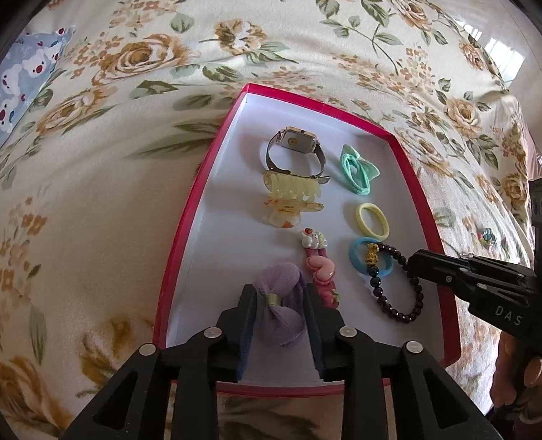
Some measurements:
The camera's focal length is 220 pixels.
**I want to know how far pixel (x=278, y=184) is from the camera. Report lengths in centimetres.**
14.5cm

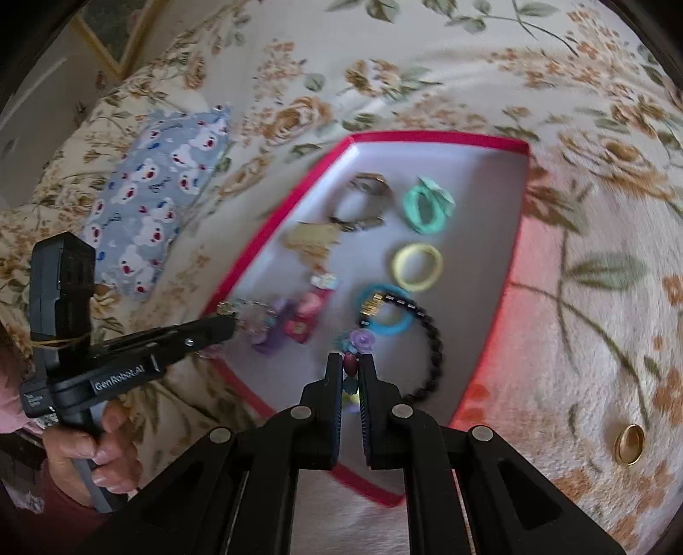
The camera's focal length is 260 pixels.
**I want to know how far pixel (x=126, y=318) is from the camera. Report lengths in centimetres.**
43.1cm

